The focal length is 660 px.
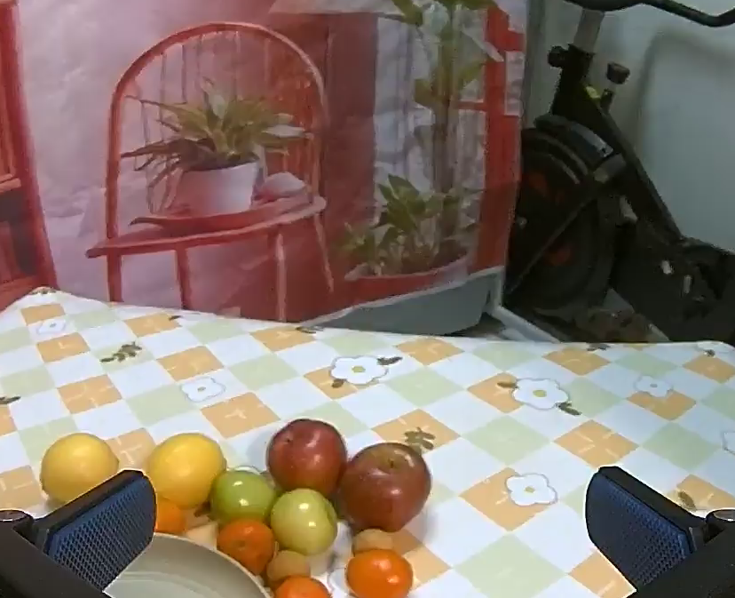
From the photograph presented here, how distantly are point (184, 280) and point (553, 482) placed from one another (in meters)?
0.832

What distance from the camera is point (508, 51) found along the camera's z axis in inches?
53.75

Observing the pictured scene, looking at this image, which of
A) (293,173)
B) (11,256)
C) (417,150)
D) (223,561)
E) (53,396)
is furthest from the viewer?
(417,150)

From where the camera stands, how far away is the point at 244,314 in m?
1.252

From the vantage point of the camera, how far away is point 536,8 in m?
1.438

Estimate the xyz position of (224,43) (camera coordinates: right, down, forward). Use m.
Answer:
(-0.238, -0.426, 1.029)

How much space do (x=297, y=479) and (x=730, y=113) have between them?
4.575ft

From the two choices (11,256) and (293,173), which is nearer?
(11,256)

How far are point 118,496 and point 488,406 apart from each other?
0.521 meters

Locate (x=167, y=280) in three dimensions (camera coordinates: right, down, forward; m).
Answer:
(-0.355, -0.034, 1.141)

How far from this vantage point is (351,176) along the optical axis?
50.39 inches

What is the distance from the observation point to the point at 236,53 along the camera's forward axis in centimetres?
104.9

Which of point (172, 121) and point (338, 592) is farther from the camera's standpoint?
point (172, 121)

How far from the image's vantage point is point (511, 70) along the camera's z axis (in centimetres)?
139.0

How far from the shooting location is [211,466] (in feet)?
1.516

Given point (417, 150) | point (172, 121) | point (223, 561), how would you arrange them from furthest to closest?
1. point (417, 150)
2. point (172, 121)
3. point (223, 561)

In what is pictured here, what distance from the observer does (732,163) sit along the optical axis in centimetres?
137.3

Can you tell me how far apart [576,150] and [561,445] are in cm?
105.0

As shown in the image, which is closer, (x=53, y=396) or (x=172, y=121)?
(x=53, y=396)

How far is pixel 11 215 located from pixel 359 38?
68.9 cm

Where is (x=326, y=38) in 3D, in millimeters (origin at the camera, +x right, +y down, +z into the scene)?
(-75, -468, 1129)

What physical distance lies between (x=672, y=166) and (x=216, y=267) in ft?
3.722

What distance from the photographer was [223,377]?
64.3 centimetres
